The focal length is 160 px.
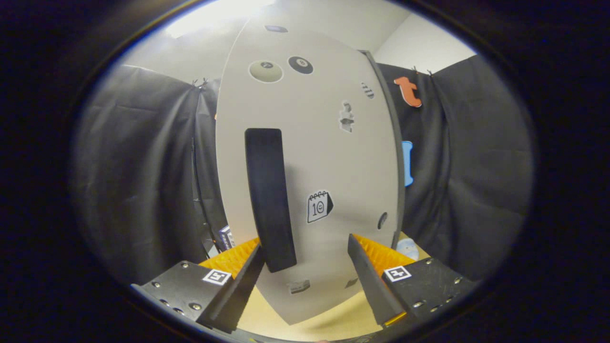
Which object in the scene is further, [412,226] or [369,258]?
[412,226]

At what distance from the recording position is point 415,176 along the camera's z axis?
2.806 ft

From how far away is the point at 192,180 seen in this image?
2.553 feet

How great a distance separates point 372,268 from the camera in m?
0.08

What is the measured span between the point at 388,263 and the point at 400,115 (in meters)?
1.04

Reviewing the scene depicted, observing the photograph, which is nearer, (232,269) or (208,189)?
(232,269)

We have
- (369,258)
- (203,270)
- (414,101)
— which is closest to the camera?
(203,270)

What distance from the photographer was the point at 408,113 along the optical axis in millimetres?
795

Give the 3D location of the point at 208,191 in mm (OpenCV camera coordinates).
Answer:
(-606, 99, 818)

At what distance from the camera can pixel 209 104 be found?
2.519ft

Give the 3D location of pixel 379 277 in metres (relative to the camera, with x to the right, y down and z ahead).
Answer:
(0.044, 0.071, 0.069)

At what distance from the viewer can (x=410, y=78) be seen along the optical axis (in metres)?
0.74

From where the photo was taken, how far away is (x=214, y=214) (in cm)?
83.3

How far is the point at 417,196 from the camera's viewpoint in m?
0.87

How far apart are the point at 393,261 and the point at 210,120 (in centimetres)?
109.1

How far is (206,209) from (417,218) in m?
1.44

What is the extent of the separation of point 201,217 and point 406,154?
137.9 centimetres
